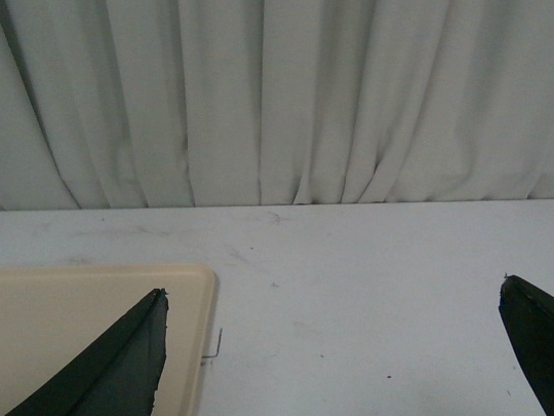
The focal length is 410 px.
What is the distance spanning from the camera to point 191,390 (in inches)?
14.06

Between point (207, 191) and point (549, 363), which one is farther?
point (207, 191)

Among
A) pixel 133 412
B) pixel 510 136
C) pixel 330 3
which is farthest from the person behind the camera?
pixel 510 136

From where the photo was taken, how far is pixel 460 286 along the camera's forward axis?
1.559ft

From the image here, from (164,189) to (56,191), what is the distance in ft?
0.517

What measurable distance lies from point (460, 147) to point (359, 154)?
144mm

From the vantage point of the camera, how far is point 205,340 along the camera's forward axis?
1.353ft

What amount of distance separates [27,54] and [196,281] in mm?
338

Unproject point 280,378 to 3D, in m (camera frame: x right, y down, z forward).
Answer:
(0.003, 0.156, 0.376)

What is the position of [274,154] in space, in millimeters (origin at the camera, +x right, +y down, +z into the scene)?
(-3, -73, 556)

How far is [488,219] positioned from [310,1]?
395mm

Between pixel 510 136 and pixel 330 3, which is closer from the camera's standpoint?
pixel 330 3

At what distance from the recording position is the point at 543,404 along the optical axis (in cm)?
8.6

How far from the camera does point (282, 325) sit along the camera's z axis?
43.0 cm

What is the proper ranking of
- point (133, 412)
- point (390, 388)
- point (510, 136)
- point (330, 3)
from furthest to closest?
point (510, 136) → point (330, 3) → point (390, 388) → point (133, 412)

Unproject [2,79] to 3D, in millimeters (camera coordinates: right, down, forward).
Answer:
(-331, -155, 490)

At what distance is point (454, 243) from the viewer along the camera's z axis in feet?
1.776

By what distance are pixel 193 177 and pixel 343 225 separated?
0.223m

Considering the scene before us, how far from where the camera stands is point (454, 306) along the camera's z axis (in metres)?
0.447

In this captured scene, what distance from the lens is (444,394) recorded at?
0.359 meters

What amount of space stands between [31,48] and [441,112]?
0.513 metres

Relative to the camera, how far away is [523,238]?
1.803 ft

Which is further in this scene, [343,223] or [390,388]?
[343,223]
